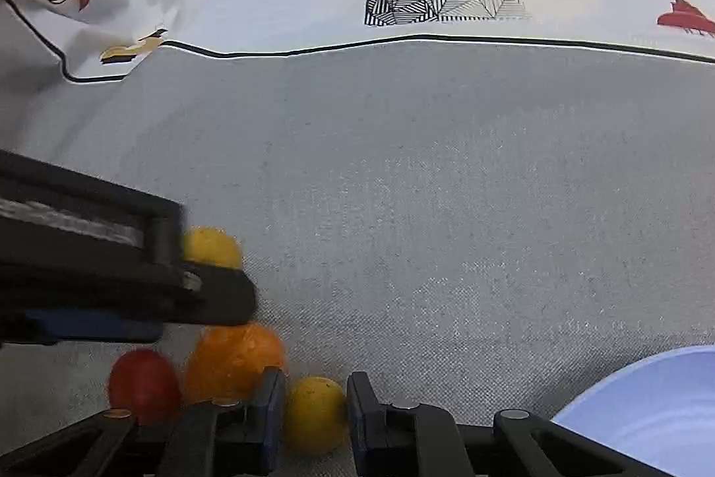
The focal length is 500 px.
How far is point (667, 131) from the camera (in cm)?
22.7
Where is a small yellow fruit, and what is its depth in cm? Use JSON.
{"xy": [315, 408], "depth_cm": 13.7}
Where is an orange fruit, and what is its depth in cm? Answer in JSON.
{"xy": [227, 361], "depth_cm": 16.3}
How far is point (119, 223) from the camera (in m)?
0.090
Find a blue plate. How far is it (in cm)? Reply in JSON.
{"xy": [656, 415], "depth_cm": 14.4}
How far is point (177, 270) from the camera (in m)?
0.101
